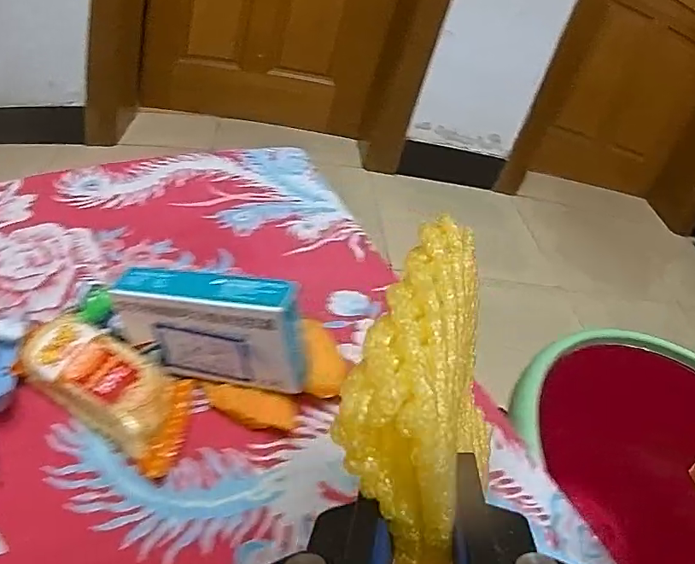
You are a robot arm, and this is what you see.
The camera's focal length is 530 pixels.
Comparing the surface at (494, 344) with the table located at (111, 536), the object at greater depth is the surface at (494, 344).
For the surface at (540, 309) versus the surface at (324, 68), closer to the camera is the surface at (540, 309).
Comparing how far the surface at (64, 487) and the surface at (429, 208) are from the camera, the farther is the surface at (429, 208).
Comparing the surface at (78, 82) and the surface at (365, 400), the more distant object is the surface at (78, 82).
